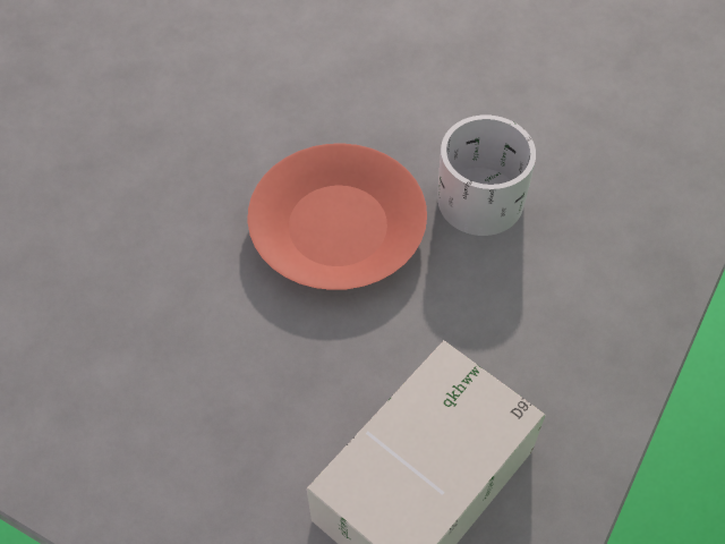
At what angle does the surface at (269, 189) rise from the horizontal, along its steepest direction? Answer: 31°
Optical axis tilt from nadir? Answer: 32°
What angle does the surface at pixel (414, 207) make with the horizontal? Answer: 30°
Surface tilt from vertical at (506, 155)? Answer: 1°
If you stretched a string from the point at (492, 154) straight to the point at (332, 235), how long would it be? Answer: 154 millimetres
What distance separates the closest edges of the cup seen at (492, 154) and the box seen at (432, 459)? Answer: 138 millimetres
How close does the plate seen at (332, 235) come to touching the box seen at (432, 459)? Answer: 89 millimetres
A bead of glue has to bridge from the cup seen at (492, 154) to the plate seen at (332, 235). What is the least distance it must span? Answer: 14 millimetres
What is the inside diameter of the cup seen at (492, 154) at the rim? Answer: 67 millimetres
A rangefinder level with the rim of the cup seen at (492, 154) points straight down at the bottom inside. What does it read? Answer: 63 millimetres
